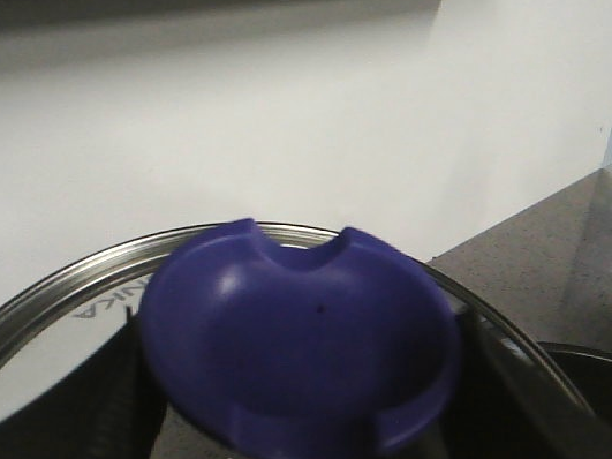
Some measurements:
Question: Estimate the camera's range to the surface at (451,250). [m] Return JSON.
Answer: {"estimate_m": 0.599}

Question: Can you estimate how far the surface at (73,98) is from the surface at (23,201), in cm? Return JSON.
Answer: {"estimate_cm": 5.8}

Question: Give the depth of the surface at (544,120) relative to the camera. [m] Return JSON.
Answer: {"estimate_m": 0.621}

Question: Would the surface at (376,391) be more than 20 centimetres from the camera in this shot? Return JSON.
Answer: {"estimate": false}

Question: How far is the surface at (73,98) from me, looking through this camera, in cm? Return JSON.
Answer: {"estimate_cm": 28.5}

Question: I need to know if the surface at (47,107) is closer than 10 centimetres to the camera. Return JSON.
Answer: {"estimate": false}

